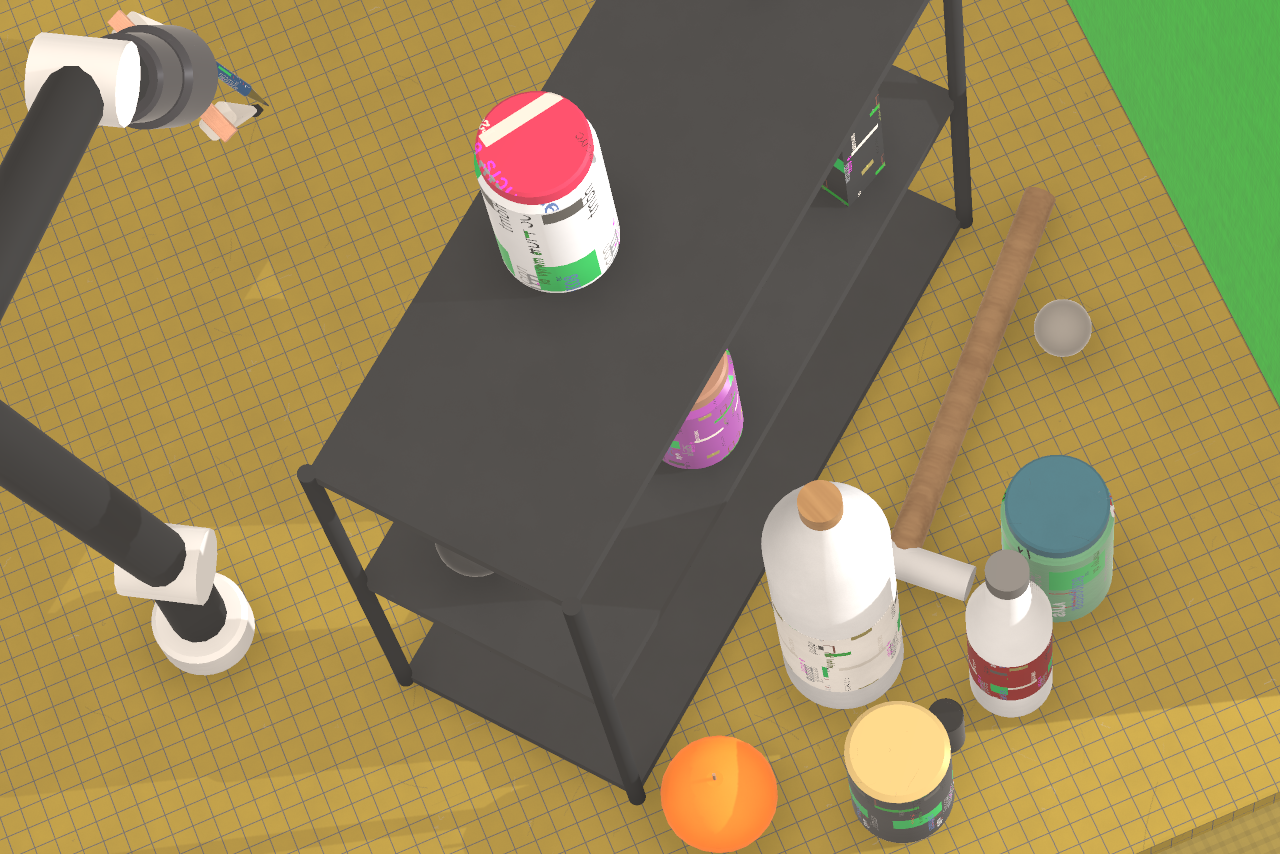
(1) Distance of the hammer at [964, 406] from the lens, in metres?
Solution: The hammer at [964, 406] has a depth from the camera of 2.96 metres.
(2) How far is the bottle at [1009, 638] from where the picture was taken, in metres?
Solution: The z-distance from the camera to the bottle at [1009, 638] is 2.75 metres.
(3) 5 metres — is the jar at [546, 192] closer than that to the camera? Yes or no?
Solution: yes
